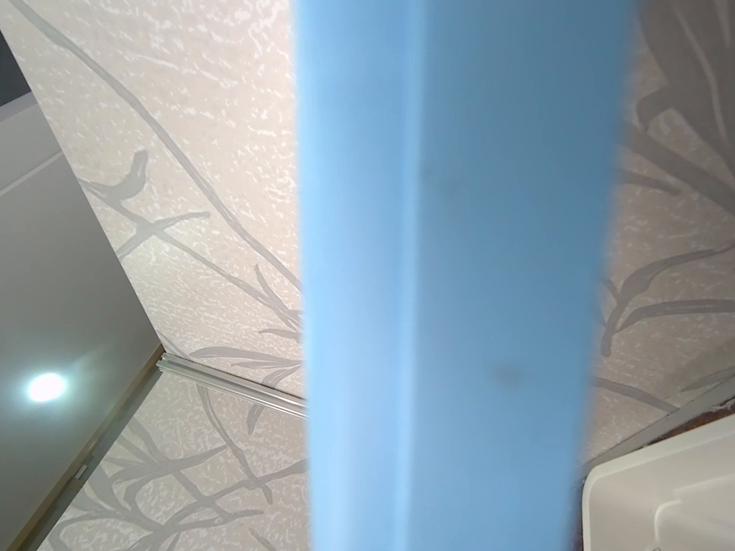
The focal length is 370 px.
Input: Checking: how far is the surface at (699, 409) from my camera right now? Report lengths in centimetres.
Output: 48.6 centimetres
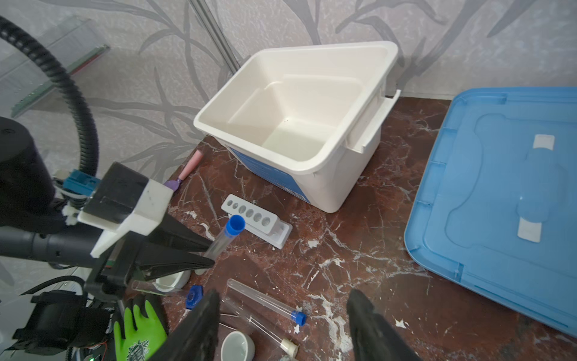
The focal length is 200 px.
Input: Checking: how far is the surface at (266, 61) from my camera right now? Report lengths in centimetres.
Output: 47.6 centimetres
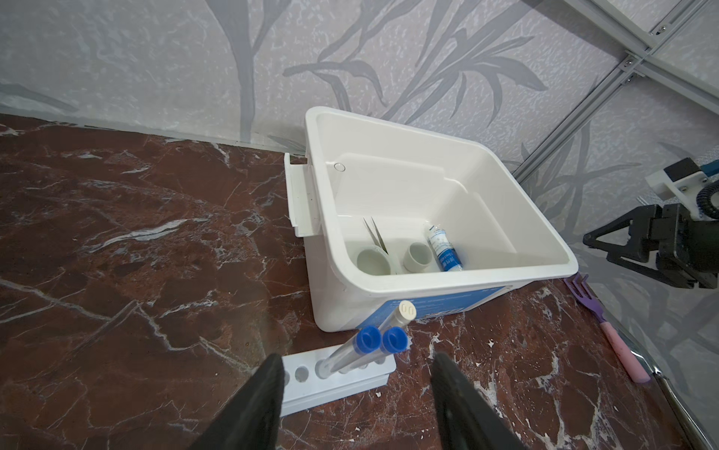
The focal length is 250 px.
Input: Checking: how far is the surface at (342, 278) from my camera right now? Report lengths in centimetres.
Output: 18.7 centimetres
